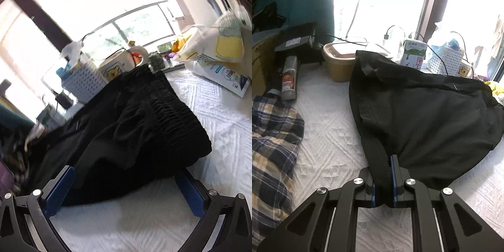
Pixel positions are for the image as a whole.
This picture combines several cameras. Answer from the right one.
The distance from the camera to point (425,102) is 206 millimetres.
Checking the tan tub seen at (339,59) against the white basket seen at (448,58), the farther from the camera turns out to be the white basket.
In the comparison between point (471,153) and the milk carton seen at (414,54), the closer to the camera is point (471,153).
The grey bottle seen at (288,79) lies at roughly 160 millimetres from the camera.
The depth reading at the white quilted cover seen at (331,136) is 156 millimetres.
